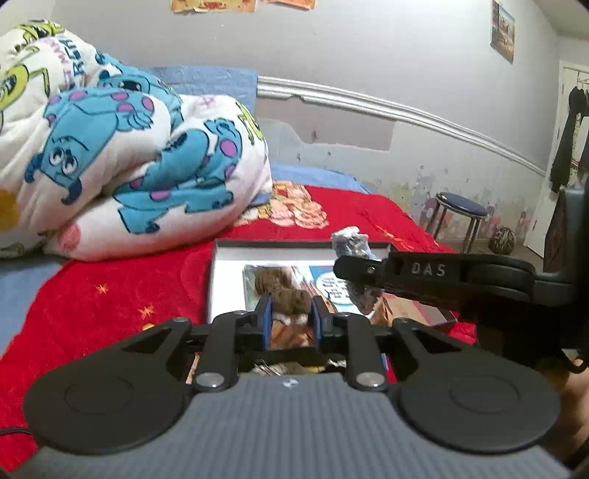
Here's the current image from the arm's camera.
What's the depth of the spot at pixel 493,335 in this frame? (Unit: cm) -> 12 centimetres.
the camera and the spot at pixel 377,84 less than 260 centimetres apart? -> Yes.
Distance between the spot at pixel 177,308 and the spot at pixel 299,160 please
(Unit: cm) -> 105 centimetres.
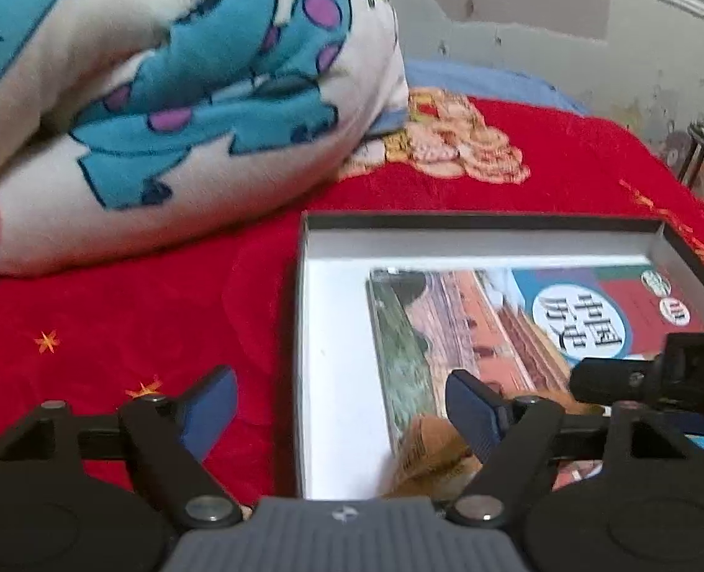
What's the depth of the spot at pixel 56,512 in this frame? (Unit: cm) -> 5 centimetres.
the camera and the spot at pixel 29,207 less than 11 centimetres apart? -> No.
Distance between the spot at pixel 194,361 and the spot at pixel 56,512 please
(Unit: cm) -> 22 centimetres.
